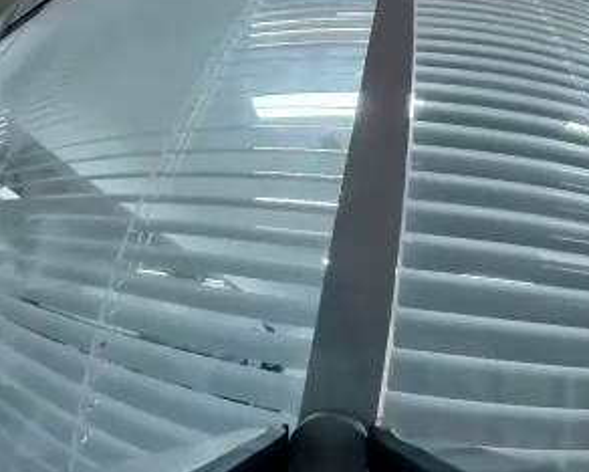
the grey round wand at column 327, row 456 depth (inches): 4
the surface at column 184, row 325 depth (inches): 7
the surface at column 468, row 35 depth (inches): 9
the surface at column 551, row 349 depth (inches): 5
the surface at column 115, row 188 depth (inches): 10
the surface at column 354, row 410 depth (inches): 4
